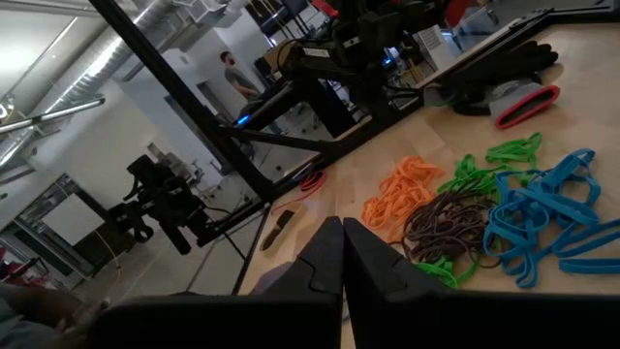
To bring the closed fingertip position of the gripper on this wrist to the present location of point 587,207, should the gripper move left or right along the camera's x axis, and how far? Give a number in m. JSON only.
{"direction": "right", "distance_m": 0.212}

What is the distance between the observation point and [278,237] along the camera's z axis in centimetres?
60.6

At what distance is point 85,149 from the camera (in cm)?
435.8

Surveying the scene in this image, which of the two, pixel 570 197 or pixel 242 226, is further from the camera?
pixel 242 226

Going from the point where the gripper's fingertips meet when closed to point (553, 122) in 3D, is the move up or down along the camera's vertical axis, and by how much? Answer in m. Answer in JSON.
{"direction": "up", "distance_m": 0.084}

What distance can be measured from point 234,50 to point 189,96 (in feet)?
12.941

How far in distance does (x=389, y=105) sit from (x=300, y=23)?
10.753 feet

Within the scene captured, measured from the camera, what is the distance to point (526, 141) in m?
0.375

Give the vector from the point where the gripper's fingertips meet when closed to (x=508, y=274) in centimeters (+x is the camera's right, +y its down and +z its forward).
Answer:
(15.3, 6.5, 15.2)

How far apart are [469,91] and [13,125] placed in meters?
4.899

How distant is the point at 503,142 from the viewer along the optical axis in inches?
16.26

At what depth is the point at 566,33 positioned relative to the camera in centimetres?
54.8

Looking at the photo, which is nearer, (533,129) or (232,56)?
(533,129)

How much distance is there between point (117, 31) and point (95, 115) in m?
4.456

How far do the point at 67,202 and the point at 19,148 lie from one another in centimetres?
91.2

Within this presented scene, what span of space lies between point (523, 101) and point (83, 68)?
4542mm

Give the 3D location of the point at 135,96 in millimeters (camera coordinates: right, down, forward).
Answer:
(-2441, -1083, 4248)

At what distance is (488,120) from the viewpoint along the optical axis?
18.81 inches

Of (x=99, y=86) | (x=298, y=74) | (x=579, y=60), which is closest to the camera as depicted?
(x=579, y=60)

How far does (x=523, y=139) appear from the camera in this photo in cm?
38.3

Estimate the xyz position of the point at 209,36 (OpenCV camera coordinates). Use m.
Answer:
(-1.412, -1.892, 4.228)

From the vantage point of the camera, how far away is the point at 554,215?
272 millimetres

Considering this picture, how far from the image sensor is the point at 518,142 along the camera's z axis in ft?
1.253

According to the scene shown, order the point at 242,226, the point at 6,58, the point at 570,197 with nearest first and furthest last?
1. the point at 570,197
2. the point at 242,226
3. the point at 6,58

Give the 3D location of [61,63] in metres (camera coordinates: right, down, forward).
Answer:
(-2.880, -1.281, 3.532)

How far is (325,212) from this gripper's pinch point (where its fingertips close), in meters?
0.472

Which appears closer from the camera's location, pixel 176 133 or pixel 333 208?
pixel 333 208
